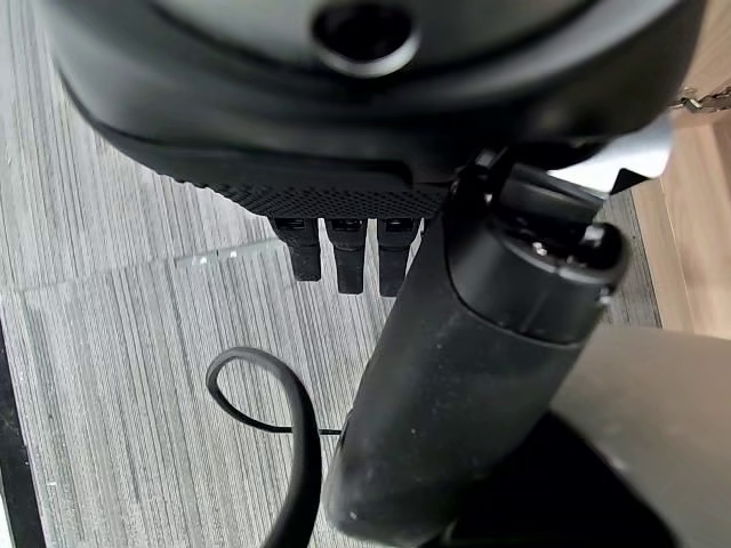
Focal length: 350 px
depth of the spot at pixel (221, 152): 5.8 cm.
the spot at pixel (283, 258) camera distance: 63.9 cm.
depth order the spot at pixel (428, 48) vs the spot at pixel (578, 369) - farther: The spot at pixel (578, 369).
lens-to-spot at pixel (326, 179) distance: 6.6 cm.
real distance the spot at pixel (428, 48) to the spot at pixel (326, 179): 2.9 cm.
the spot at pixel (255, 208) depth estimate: 8.4 cm.
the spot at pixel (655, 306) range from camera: 57.1 cm.
